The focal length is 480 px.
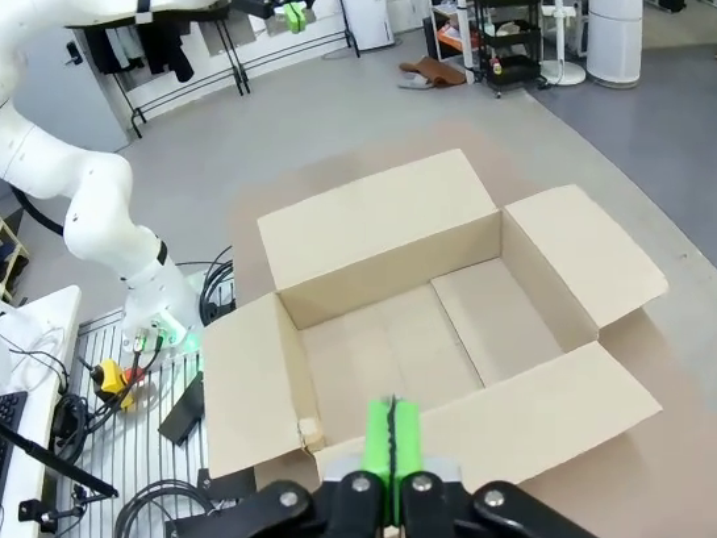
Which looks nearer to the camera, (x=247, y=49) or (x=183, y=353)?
(x=183, y=353)

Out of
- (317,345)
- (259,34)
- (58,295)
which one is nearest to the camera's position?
(317,345)

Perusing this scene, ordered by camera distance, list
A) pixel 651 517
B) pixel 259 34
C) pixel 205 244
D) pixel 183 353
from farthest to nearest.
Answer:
pixel 259 34 → pixel 205 244 → pixel 183 353 → pixel 651 517

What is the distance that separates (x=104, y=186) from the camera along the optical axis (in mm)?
704

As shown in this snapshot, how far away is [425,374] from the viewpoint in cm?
62.1

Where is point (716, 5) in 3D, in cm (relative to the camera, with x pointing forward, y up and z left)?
(388.0, 334.5, -435.0)

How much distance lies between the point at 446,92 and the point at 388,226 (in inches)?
104.28

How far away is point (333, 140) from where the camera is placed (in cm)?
286.0

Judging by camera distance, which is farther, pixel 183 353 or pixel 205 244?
pixel 205 244

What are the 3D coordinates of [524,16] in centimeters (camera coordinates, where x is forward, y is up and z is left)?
(267.3, 169.0, -108.1)

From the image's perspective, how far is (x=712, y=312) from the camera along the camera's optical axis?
1.471 meters

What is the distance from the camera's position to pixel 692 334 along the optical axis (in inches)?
56.42

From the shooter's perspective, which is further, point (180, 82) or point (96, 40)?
point (180, 82)

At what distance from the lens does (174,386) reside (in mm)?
887

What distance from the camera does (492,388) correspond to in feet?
1.567

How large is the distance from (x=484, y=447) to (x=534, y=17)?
9.821 feet

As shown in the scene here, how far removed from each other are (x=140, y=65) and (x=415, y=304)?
379.2 centimetres

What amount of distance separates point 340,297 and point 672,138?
254.8 cm

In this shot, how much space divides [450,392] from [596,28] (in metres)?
2.943

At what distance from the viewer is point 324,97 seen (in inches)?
130.75

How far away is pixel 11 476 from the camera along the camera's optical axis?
0.724 metres

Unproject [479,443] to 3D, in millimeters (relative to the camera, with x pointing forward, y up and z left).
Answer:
(436, -174, -121)

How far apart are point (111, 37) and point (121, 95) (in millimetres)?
621
